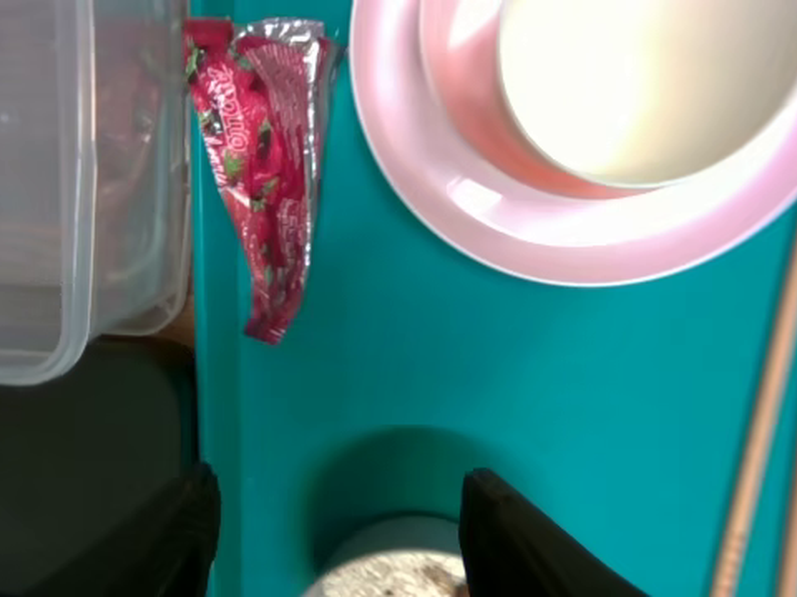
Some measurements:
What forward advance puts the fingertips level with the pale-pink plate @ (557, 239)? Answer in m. About 0.136m, forward only.
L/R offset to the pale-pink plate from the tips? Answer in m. Close to 0.087m right.
